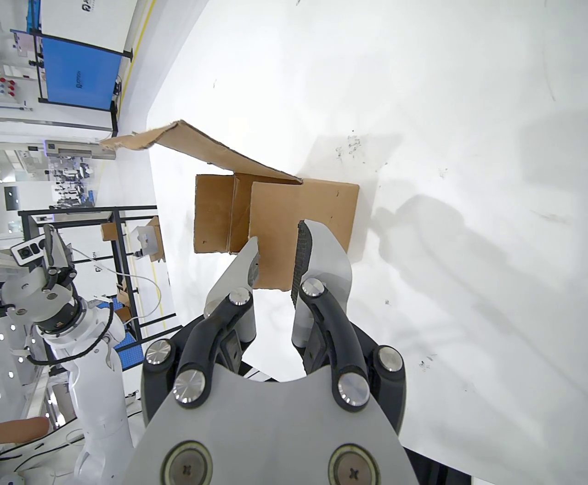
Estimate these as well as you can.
how far away is point (89, 78) from the camera in this shot
[A] 102.0 inches [B] 70.5 inches [C] 147.6 inches
Answer:
[A] 102.0 inches
Hey, which is nearer the camera, point (51, 92) or point (230, 357)?
[A] point (51, 92) [B] point (230, 357)
Answer:
[B] point (230, 357)
Range to point (110, 20)?
[A] 171.4 inches [B] 120.5 inches [C] 84.7 inches
Answer:
[C] 84.7 inches
Please compare point (259, 51) and point (486, 379) and say which is nearer to the camera.
[A] point (259, 51) [B] point (486, 379)
Answer:
[B] point (486, 379)
Tell me the distance from the viewpoint to point (228, 229).
[A] 16.1 inches [B] 11.2 inches [C] 7.8 inches
Answer:
[C] 7.8 inches
